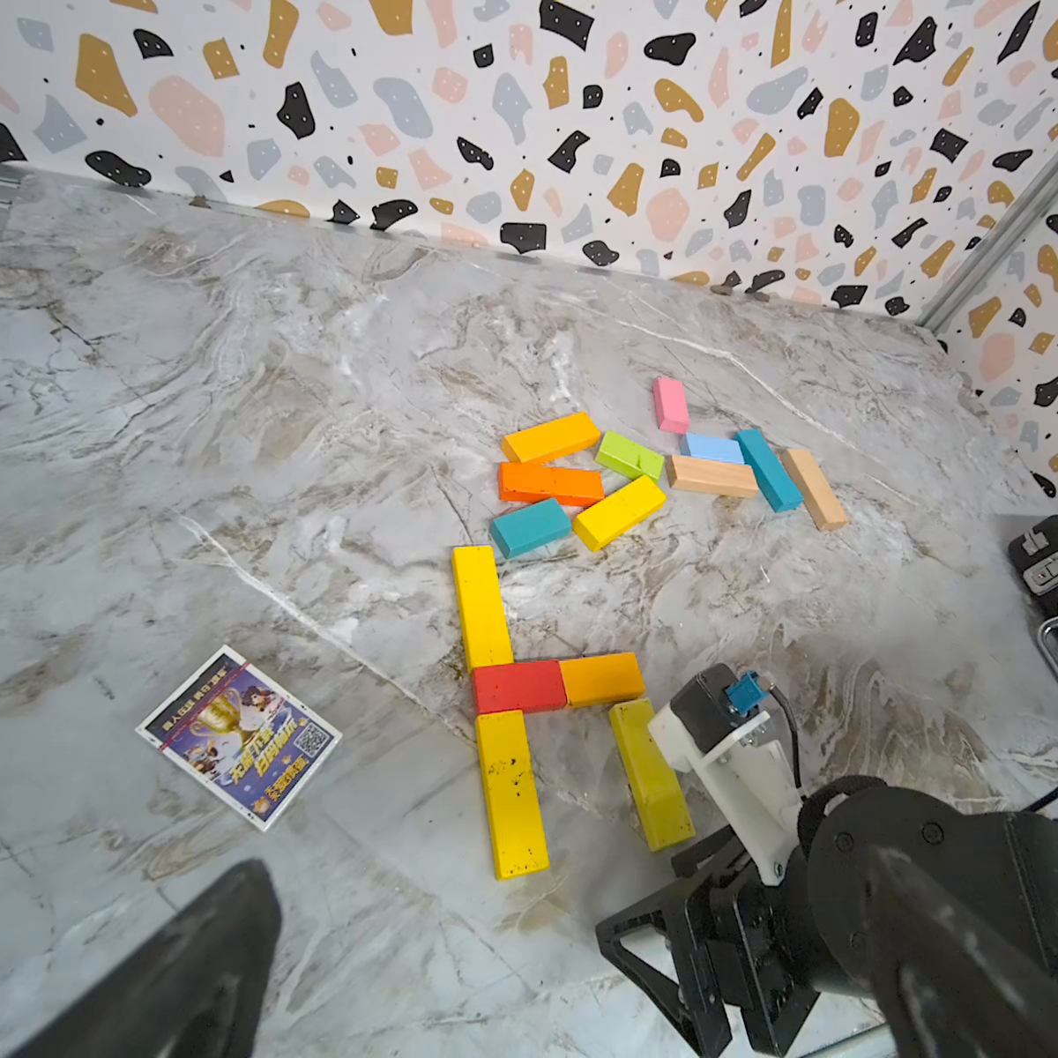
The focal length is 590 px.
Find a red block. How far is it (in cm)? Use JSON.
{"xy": [522, 685], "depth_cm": 39.6}
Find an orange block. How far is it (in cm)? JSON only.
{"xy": [528, 482], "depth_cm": 48.9}
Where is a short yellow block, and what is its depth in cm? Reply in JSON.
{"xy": [504, 751], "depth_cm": 37.1}
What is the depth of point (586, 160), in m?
0.640
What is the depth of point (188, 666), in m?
0.357
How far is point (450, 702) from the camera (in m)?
0.391
